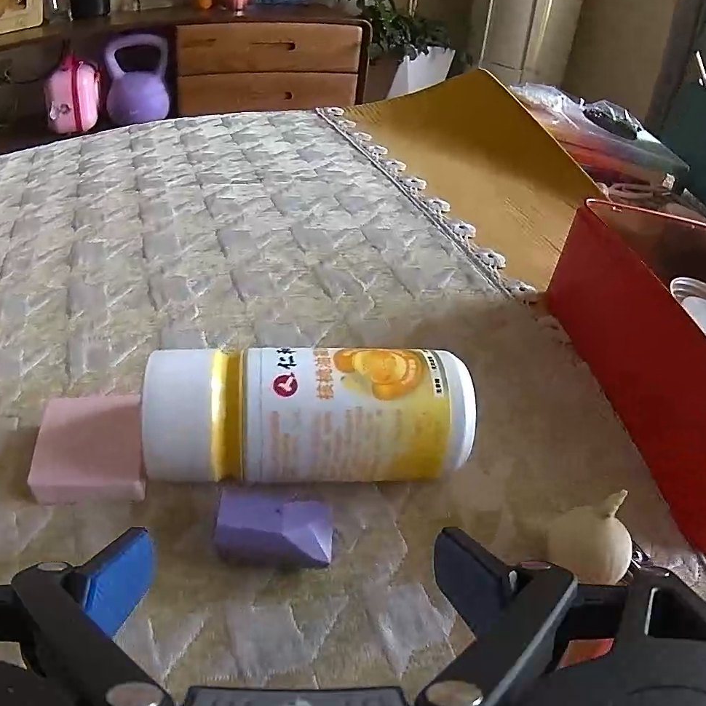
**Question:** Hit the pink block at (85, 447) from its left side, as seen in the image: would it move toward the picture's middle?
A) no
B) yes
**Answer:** B

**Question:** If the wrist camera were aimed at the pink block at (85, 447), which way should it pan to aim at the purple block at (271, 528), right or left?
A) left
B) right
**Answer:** B

